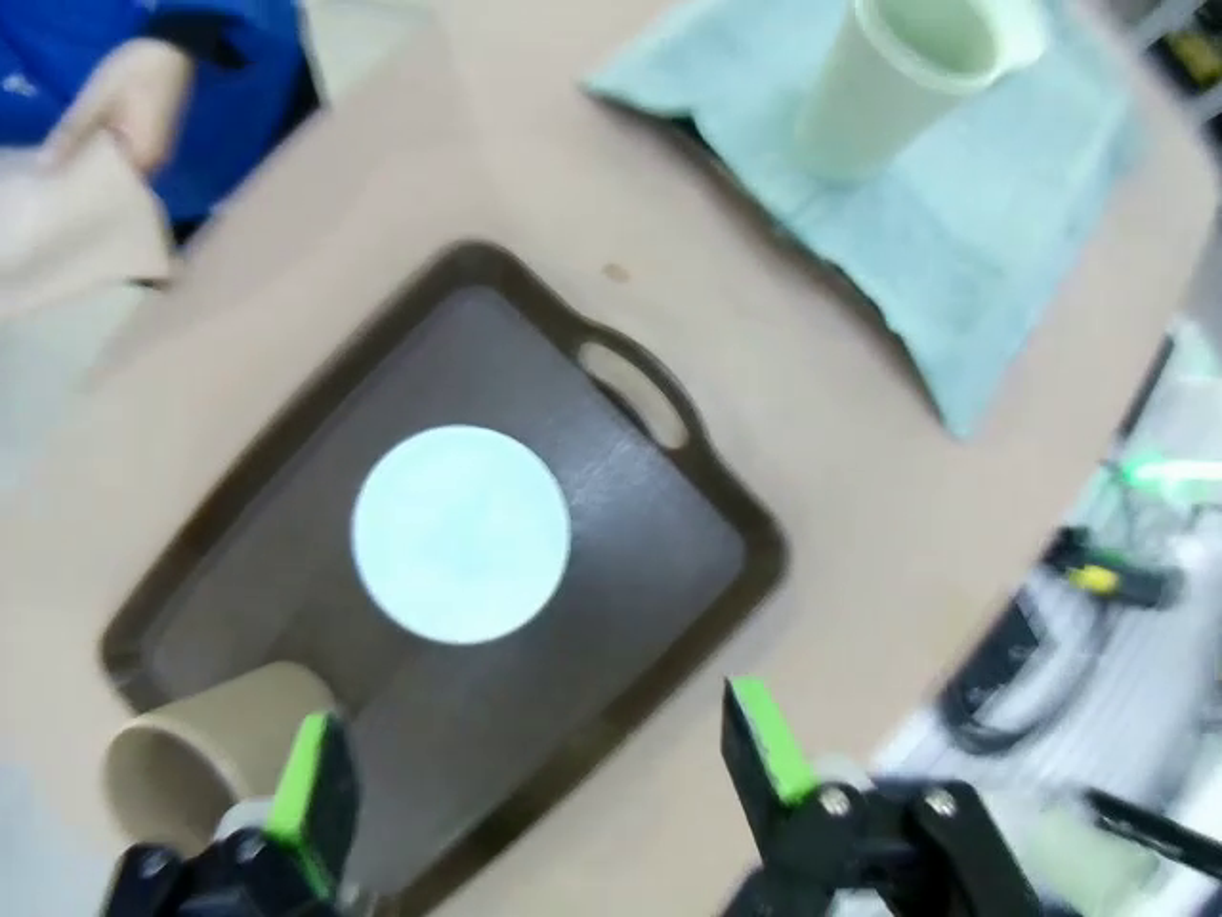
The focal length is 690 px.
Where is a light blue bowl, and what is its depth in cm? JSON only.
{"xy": [461, 533], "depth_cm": 36.1}
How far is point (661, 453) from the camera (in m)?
0.421
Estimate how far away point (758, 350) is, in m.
0.428
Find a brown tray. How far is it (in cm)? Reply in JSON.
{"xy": [678, 575], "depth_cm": 42.0}
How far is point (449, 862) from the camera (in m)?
0.399
